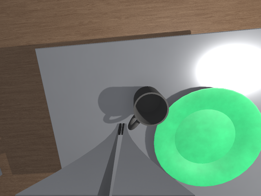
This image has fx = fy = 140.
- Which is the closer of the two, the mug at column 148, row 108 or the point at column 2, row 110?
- The mug at column 148, row 108.
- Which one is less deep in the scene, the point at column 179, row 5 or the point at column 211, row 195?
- The point at column 211, row 195.
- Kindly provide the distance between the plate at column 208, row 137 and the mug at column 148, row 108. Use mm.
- 174 mm.
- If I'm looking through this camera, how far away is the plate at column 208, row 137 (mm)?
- 353 mm.
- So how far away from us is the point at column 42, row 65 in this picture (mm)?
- 326 mm.
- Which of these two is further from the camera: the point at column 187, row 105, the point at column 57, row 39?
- The point at column 57, row 39.
